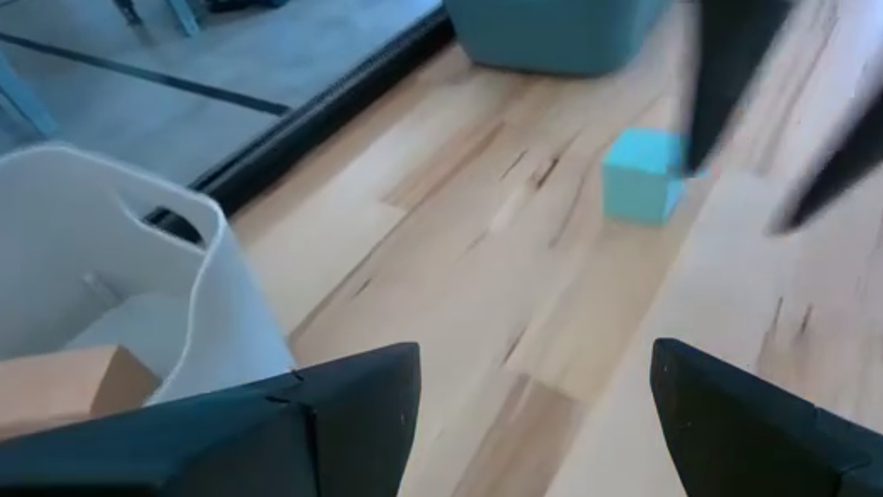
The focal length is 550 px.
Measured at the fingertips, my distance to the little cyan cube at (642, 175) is 6 in.
